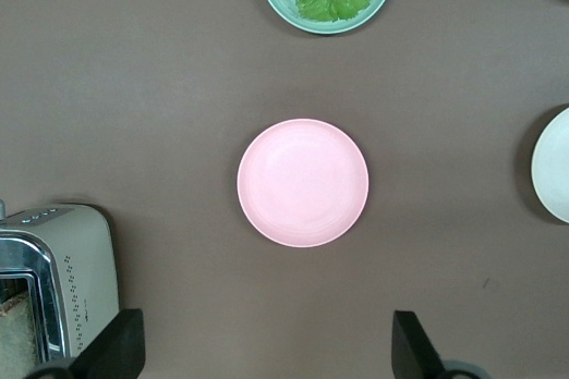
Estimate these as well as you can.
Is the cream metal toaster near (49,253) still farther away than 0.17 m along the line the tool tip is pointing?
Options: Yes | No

Yes

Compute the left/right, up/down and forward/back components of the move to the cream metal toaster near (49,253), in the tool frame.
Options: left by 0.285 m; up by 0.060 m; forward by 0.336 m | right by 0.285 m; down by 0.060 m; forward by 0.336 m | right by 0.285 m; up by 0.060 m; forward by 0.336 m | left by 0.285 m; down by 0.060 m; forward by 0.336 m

left by 0.285 m; down by 0.060 m; forward by 0.336 m

